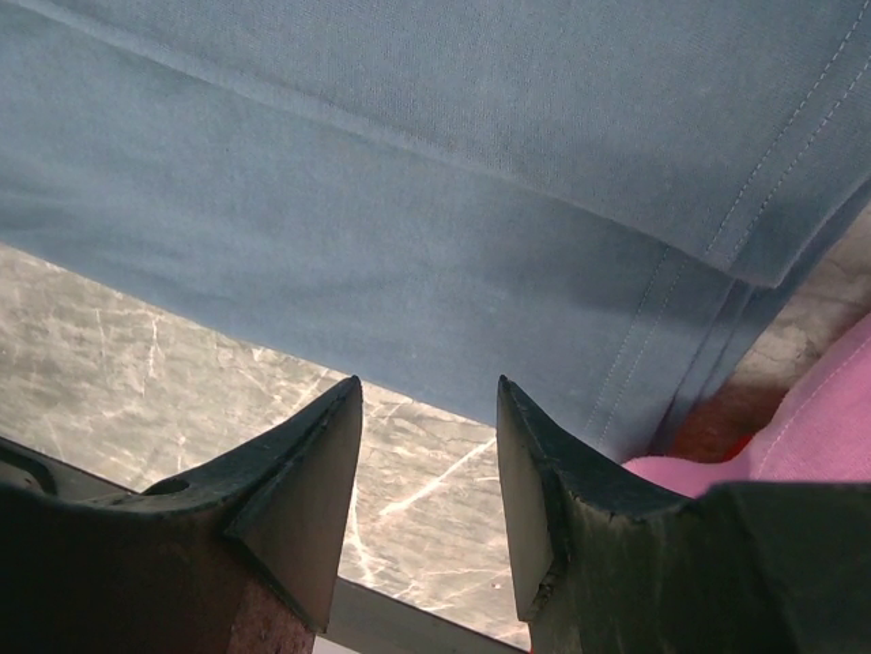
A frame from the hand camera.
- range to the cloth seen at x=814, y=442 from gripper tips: 0.101 m.
